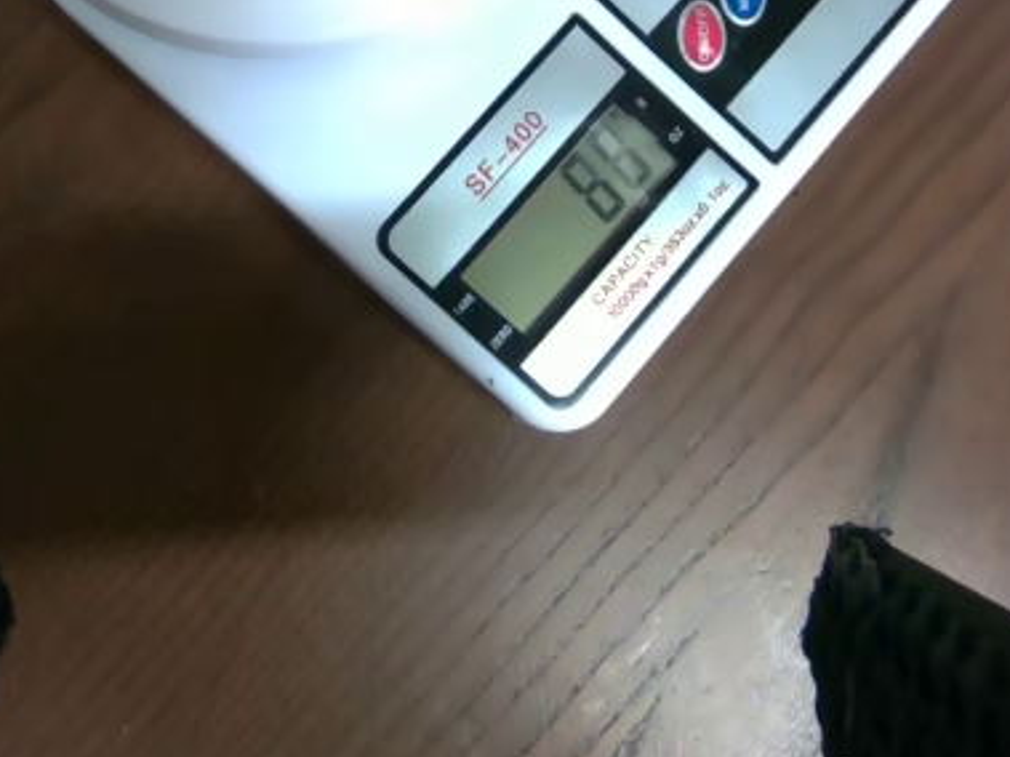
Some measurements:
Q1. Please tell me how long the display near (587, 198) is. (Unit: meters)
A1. approx. 0.05 m

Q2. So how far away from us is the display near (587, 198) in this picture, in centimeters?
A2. approx. 19 cm

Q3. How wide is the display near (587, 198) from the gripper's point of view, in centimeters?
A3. approx. 2 cm

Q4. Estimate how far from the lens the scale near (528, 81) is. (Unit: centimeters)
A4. approx. 19 cm

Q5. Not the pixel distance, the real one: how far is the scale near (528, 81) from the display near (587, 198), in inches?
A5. approx. 1 in

